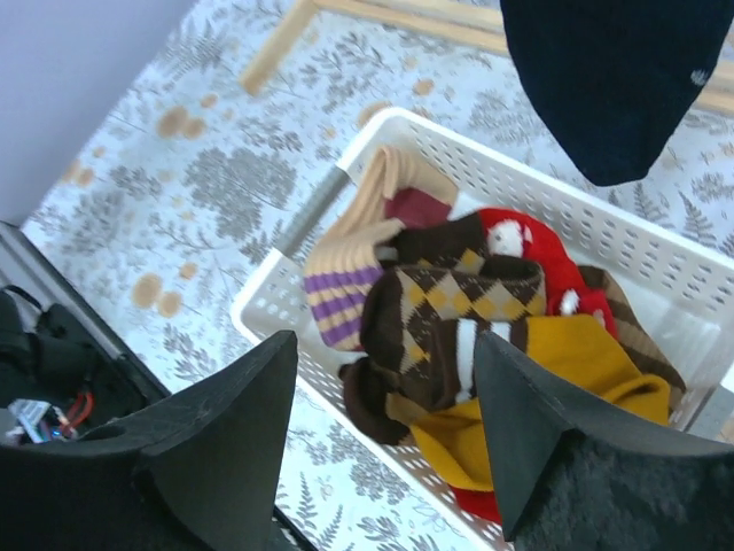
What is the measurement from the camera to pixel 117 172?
0.629m

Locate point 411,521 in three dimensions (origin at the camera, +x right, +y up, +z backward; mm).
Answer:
(33, -180, -358)

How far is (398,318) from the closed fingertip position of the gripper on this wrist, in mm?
182

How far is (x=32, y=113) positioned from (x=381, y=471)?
2.098ft

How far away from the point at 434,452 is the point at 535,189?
0.186 m

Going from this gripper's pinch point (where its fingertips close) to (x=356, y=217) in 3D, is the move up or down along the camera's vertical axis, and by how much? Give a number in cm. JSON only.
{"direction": "up", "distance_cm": 6.7}

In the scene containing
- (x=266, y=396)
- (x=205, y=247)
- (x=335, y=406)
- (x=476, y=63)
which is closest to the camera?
(x=266, y=396)

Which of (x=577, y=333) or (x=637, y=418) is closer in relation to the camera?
(x=637, y=418)

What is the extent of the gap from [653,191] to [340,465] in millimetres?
325

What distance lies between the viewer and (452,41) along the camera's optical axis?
0.494 m

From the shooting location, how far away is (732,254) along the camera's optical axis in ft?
1.101

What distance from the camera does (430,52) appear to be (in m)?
0.501

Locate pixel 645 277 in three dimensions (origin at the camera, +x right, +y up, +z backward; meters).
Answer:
(0.192, -0.001, -0.333)

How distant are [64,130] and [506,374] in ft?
2.534

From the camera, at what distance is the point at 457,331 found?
0.305 m

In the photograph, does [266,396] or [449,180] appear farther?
[449,180]

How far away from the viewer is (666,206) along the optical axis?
363 mm

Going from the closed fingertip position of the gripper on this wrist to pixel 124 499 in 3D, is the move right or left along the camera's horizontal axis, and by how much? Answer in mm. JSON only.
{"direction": "left", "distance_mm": 32}

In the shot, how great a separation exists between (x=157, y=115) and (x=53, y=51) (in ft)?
0.517

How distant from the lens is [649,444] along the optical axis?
2.43 inches

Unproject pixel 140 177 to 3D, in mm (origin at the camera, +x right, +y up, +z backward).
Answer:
(-273, 118, -610)

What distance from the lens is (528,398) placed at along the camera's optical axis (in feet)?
0.301

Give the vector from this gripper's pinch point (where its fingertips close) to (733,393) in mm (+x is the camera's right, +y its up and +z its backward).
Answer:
(180, -39, -91)

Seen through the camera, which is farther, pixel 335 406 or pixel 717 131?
pixel 717 131

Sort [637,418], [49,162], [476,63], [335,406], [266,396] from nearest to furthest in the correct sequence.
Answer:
[637,418] → [266,396] → [335,406] → [476,63] → [49,162]

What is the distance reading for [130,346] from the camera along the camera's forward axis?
52.3 centimetres

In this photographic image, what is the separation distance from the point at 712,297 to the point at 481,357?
0.244 meters
